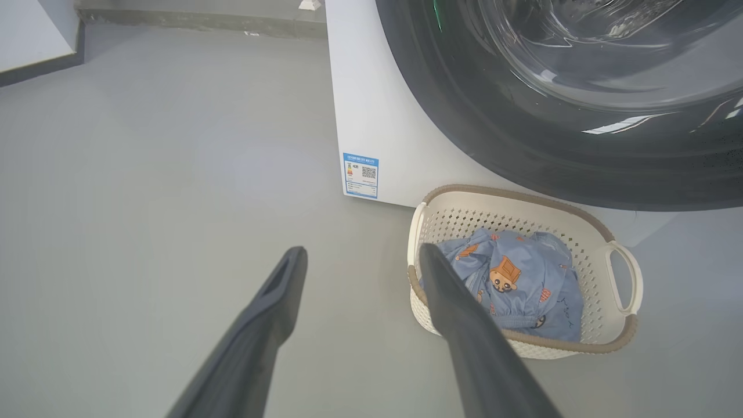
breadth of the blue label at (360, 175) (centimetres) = 6
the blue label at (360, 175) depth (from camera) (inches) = 21
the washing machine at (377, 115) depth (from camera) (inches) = 17
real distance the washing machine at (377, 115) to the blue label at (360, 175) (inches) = 5
